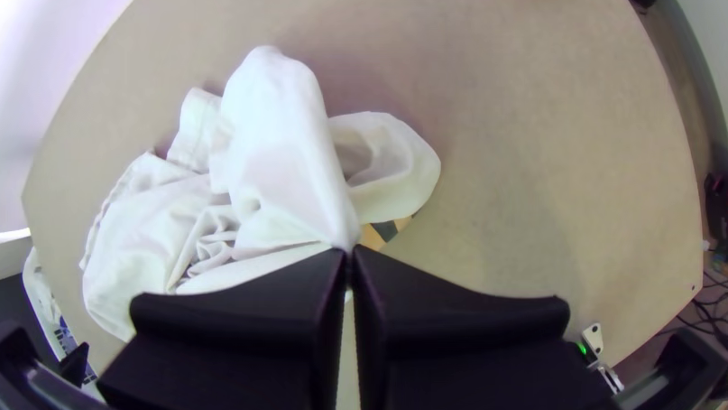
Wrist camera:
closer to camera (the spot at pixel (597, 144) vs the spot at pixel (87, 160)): the spot at pixel (597, 144)
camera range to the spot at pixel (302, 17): 25 cm
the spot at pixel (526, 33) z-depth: 22 cm
